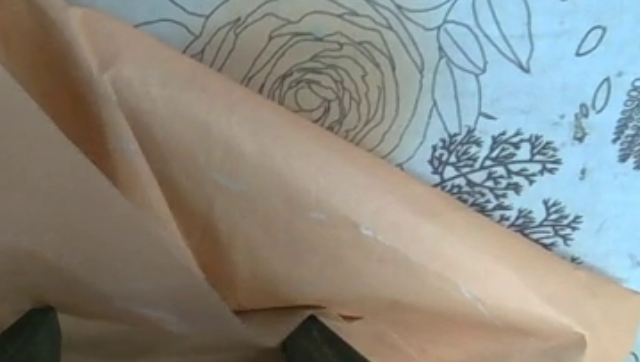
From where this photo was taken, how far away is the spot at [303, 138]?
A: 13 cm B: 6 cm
A: 13 cm
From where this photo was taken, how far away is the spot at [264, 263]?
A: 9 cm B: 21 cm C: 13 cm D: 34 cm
C: 13 cm
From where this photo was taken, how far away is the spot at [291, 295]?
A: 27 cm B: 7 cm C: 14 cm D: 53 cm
C: 14 cm
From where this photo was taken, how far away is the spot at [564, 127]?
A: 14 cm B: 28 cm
A: 14 cm
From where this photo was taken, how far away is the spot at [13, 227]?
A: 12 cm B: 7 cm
A: 12 cm
